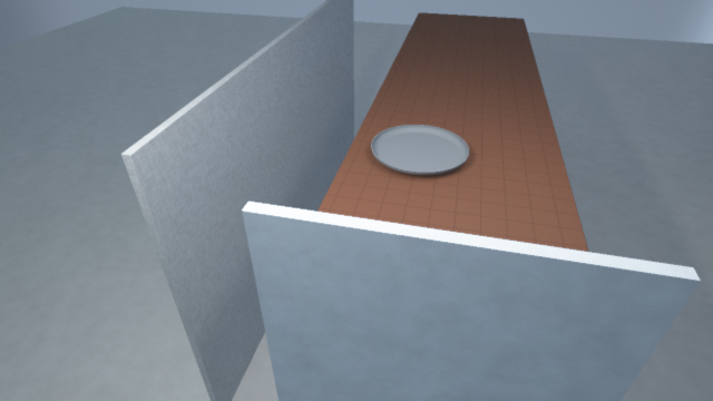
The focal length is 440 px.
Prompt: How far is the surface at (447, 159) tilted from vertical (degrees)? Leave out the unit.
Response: 90

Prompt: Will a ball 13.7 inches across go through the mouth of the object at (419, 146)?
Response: No.

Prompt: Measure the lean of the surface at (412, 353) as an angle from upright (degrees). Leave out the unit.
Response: 0

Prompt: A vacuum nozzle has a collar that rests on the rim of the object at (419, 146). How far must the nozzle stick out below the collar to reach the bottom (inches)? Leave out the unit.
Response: 0.6

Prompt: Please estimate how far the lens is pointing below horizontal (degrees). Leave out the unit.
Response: 36

